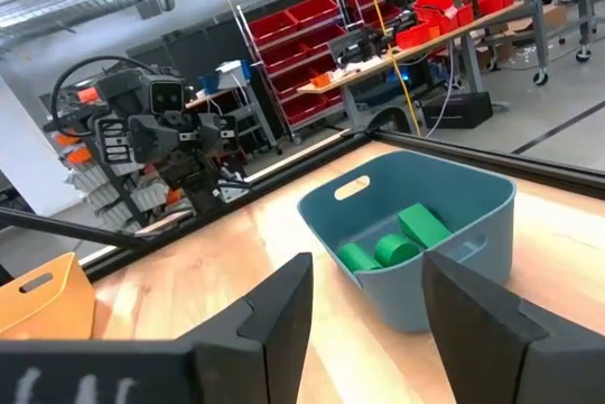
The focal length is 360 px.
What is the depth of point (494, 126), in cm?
273.9
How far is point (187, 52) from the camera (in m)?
4.100
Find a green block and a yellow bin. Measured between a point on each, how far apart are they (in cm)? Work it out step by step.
Green block: pixel (422, 228), depth ≈ 37.4 cm
Yellow bin: pixel (44, 312), depth ≈ 40.9 cm
Offset across the image ≈ 43.4 cm
Depth offset = 40.9 - 37.4 = 3.5 cm
Distance = √(offset across the image² + depth offset²) = √(43.4² + 3.5²) = 43.5 cm
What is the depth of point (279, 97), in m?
3.955
